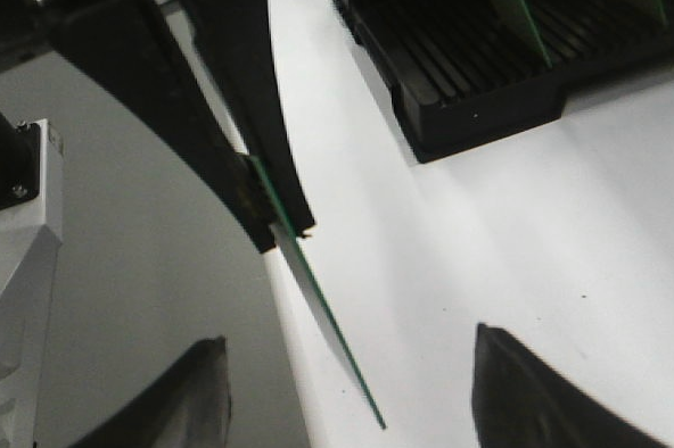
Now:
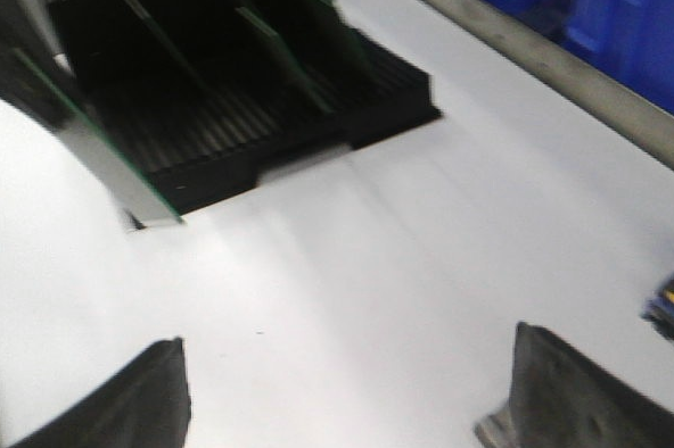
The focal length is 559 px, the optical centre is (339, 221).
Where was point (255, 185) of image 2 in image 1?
[560, 115]
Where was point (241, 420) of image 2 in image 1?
hidden
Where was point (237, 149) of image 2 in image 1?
[540, 72]
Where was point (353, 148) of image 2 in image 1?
out of view
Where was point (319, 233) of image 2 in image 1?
[650, 179]
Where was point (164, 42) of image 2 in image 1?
out of view
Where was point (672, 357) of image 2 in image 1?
out of view
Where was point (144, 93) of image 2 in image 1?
[424, 8]
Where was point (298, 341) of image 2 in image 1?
[638, 313]
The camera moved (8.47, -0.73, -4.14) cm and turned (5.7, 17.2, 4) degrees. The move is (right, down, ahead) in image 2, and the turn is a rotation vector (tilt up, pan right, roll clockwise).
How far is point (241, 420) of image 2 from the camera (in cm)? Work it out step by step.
Same point in image 1: hidden, so can't triangulate
Estimated depth: about 30.2 cm
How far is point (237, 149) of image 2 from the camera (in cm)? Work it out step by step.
Same point in image 1: (540, 72)
Lens distortion: small
Corrected for the turn = (540, 72) rotated by (-5.7, -17.2, -4) degrees = (354, 130)
Shift in x = 354 - 237 = 117 px
Pixels from centre = 354 - 339 = 15 px
Depth = (focal length * move right - pixels from centre * move ahead) / shift = (559 * 8.47 - 15 * (-4.14)) / 117 = (4734.73 - (-62.1)) / 117 = 4796.83 / 117 = 41.0 cm
